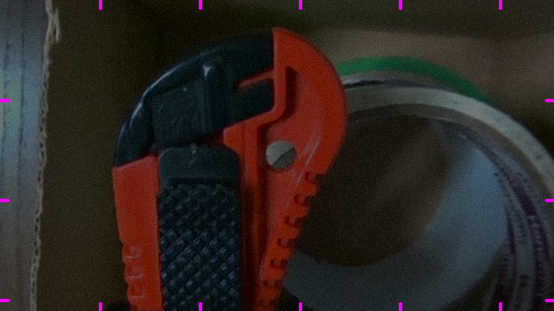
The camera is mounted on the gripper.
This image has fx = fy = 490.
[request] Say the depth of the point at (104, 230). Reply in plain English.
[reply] Somewhere near 0.141 meters.
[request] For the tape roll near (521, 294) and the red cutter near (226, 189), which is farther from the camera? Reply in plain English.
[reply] Farther: the tape roll
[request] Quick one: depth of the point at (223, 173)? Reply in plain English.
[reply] That's 0.079 meters.
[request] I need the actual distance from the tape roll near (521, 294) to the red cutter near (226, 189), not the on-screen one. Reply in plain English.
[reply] About 0.113 meters.
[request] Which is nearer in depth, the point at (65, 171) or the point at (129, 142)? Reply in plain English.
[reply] I'd say the point at (129, 142).
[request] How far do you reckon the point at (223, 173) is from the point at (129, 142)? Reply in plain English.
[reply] 0.018 meters
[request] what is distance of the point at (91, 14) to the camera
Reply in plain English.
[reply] About 0.117 meters from the camera.
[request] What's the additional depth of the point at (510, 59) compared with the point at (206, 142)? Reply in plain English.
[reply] About 0.106 meters.
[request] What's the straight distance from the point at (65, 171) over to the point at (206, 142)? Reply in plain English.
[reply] About 0.050 meters.
